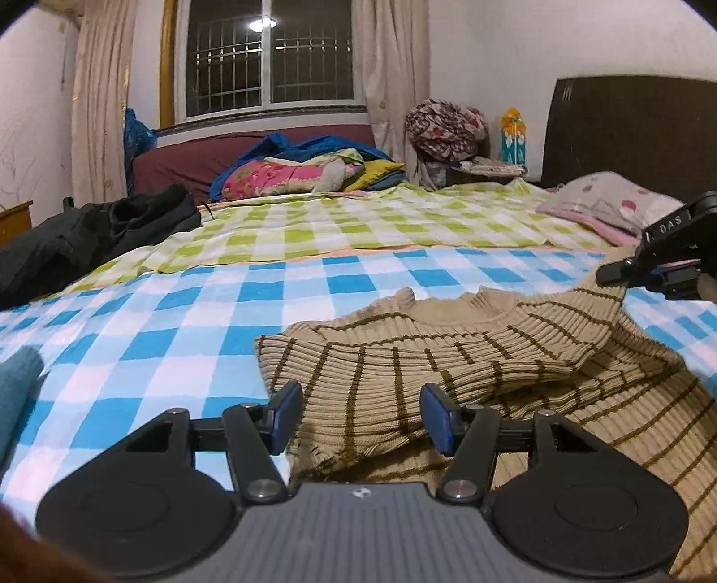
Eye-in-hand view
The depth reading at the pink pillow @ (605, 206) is six hundred eighty-eight millimetres.
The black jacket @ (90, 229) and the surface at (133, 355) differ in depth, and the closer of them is the surface at (133, 355).
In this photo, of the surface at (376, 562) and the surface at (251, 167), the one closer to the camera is the surface at (376, 562).
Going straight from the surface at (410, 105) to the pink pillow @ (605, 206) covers one thousand five hundred ninety-two millimetres.
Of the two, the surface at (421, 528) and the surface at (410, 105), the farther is the surface at (410, 105).
